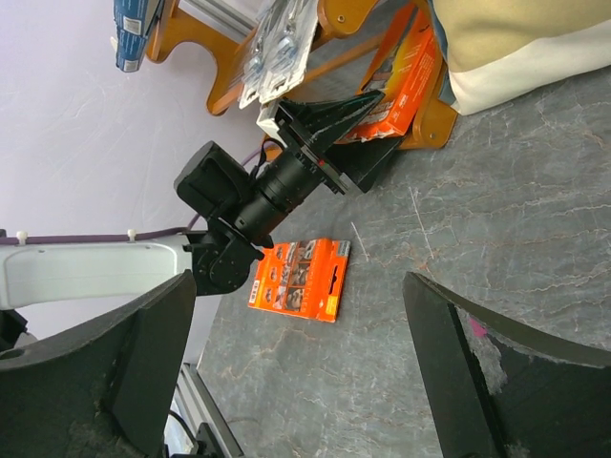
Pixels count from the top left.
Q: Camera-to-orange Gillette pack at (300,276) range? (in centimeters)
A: 47.7 centimeters
